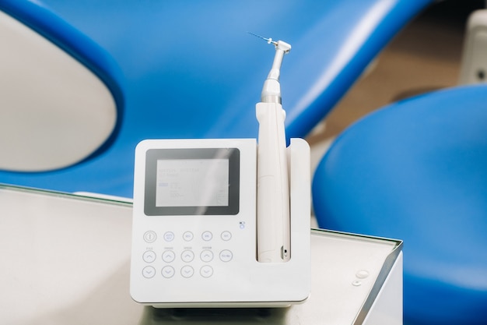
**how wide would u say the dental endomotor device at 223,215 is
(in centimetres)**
I'd estimate 17.5 cm.

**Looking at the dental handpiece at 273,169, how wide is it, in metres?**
About 0.026 m, judging by the image.

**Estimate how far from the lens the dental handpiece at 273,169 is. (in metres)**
Roughly 0.863 m from the viewpoint.

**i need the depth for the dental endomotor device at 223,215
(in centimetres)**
It's about 87.1 cm away.

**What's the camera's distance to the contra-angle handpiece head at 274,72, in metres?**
Estimated at 0.906 m.

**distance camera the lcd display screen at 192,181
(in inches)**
Roughly 34.6 in from the viewpoint.

